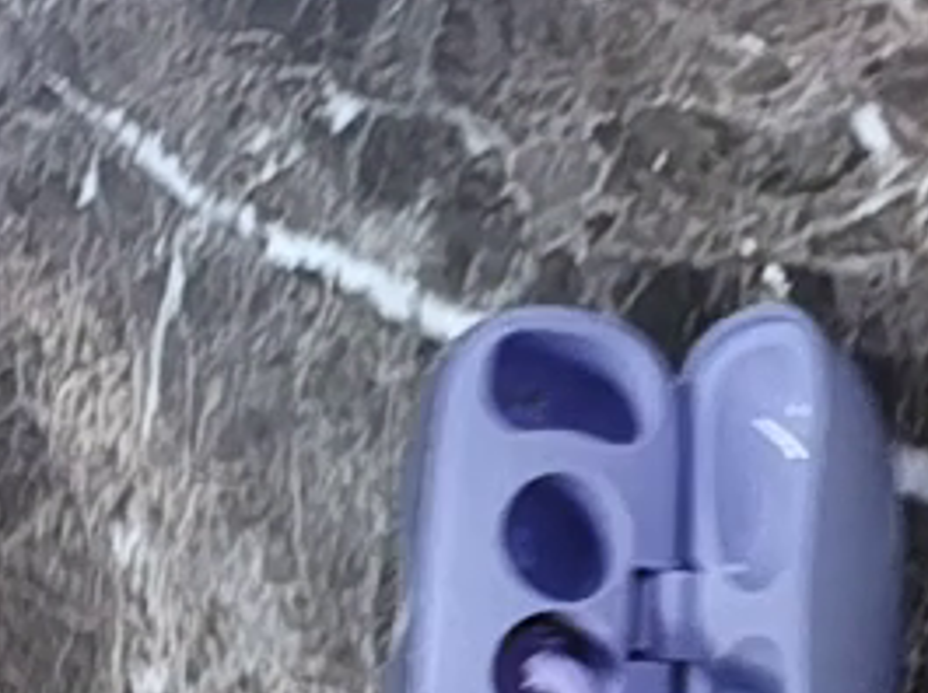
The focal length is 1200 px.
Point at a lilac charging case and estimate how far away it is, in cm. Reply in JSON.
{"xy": [695, 526], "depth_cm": 12.1}
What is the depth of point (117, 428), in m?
0.199
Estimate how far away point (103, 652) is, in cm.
18.3
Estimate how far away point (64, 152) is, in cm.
24.2
